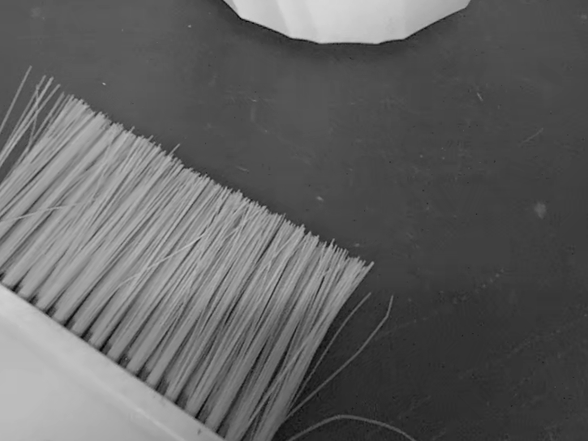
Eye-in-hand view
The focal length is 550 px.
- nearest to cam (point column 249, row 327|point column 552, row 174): point column 249, row 327
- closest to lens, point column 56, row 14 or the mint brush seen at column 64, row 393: mint brush seen at column 64, row 393
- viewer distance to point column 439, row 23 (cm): 24.3
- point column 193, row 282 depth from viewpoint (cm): 18.0
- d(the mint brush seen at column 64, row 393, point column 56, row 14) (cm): 15.5
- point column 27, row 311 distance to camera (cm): 16.7
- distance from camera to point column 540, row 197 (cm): 20.6
